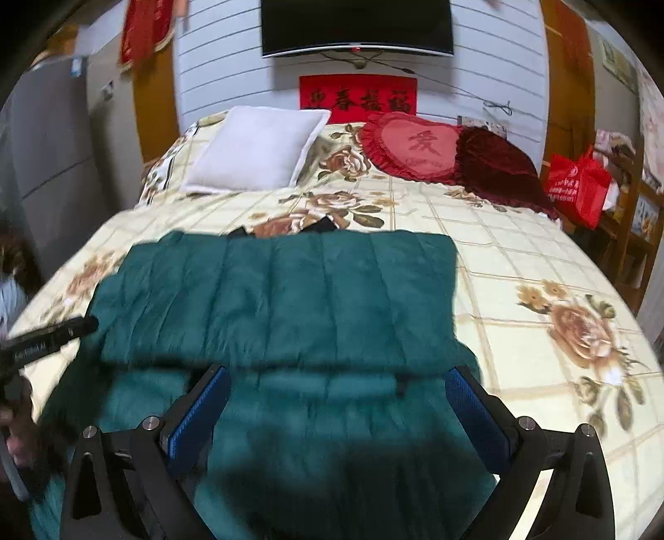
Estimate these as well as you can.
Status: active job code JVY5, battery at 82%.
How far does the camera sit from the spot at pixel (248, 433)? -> Around 15.3 centimeters.
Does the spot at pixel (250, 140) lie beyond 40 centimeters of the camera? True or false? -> True.
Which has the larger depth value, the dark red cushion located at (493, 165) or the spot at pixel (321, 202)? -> The dark red cushion located at (493, 165).
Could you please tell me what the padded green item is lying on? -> It is lying on the bed, on top of the cream floral cover.
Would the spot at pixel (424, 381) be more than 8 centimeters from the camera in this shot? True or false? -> True.
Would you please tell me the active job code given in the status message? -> The active job code is JVY5.
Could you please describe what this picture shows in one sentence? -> A gripper with two dark jaws is in front of a padded green garment lying on a bed with a cream floral cover, with pillows, a wall-mounted screen and red decorations in the background.
